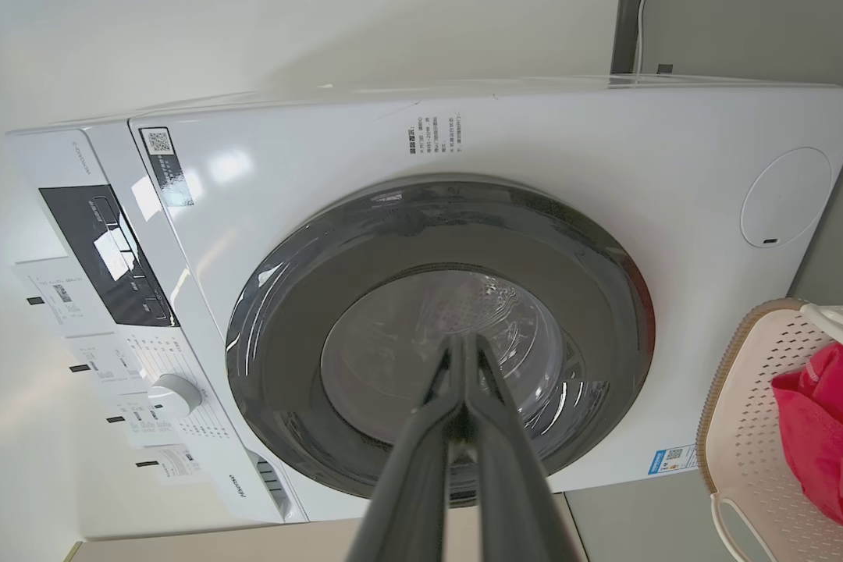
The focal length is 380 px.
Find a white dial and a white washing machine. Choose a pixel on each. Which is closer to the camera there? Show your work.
White dial: at (174, 395), depth ≈ 47.4 cm
White washing machine: at (570, 215), depth ≈ 36.0 cm
Depths: 36.0 < 47.4
Closer: white washing machine
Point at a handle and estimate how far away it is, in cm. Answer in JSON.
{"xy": [719, 500], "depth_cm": 48.3}
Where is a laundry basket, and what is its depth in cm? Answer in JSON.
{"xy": [788, 329], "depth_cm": 41.4}
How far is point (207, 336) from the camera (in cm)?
44.7
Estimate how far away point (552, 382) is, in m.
0.52
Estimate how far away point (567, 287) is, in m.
0.41
